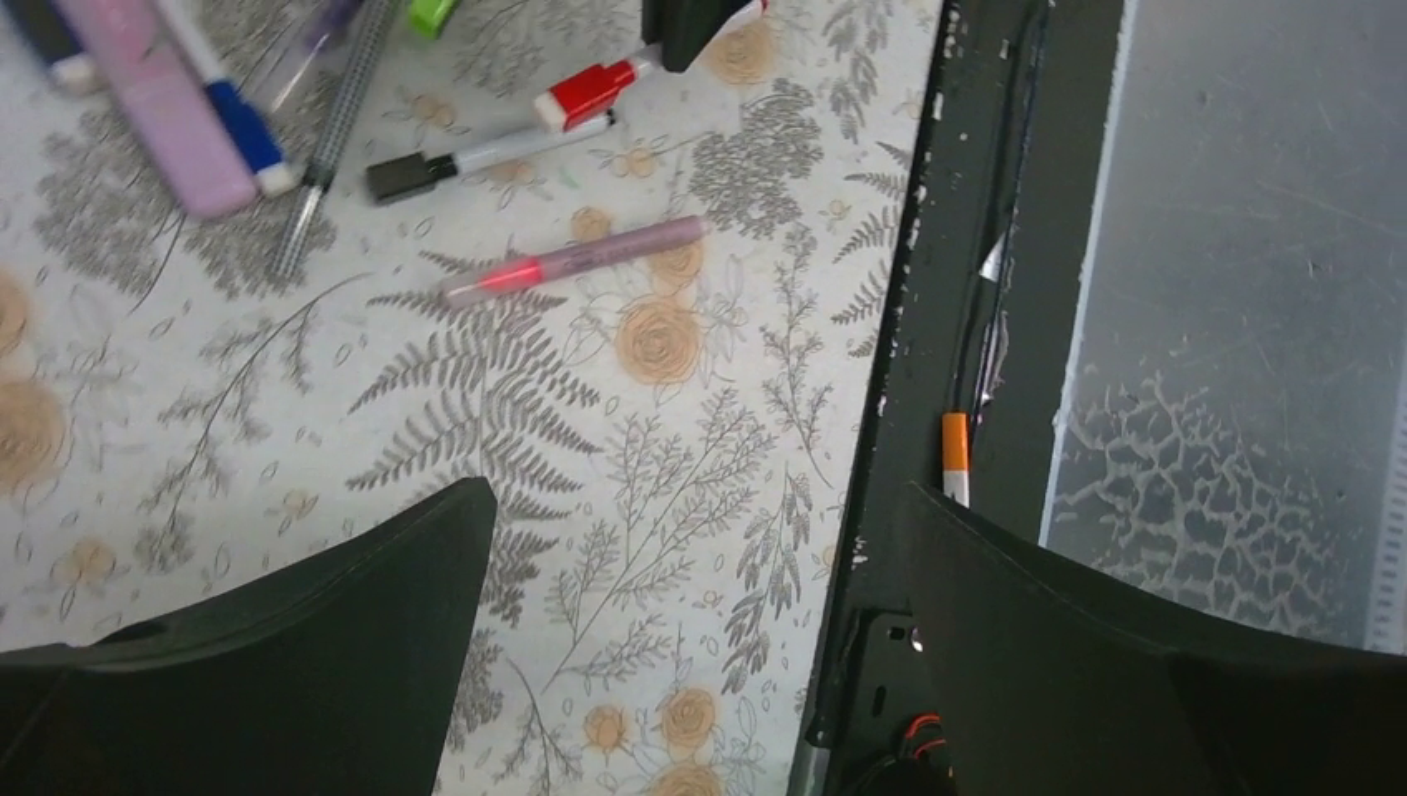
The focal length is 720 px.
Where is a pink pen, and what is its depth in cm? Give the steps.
Position in the image: (203, 183)
Edge pixels: (126, 118), (192, 78)
Size in pixels = √((192 − 126)² + (118 − 78)²) = 77 px
Actual size ≈ 2.5 cm
Distance from the camera = focal length × actual size / size in pixels = 720 × 2.5 / 77 = 23.4 cm
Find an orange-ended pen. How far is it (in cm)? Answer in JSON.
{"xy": [954, 418], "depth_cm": 37.6}
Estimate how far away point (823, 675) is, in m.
0.36
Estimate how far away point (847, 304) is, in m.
0.36
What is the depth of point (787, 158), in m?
0.35
